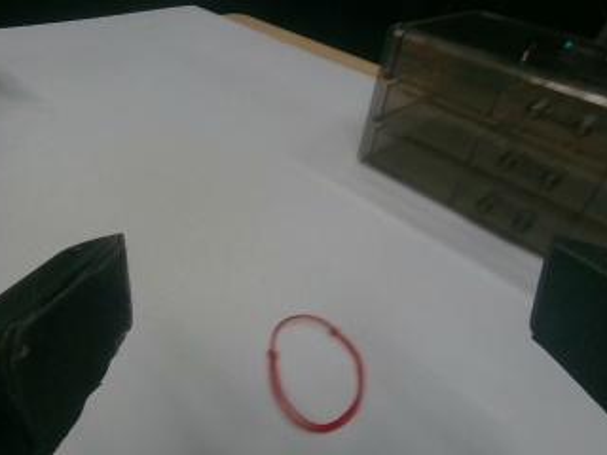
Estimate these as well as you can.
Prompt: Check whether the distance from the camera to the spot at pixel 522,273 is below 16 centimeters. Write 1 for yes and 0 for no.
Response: 0

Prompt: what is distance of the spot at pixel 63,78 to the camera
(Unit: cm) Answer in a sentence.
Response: The spot at pixel 63,78 is at a depth of 39.7 centimeters.

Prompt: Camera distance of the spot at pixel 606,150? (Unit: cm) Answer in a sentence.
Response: In camera coordinates, the spot at pixel 606,150 has a depth of 22.6 centimeters.

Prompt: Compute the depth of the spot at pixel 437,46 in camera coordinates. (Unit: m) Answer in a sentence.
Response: The estimated depth of the spot at pixel 437,46 from the camera is 0.261 meters.

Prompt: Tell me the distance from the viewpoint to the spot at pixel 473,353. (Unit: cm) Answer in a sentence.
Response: The spot at pixel 473,353 appears at a camera distance of 21.2 centimeters.

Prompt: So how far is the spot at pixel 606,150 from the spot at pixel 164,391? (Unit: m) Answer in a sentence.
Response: The vector from the spot at pixel 606,150 to the spot at pixel 164,391 has a length of 0.254 meters.

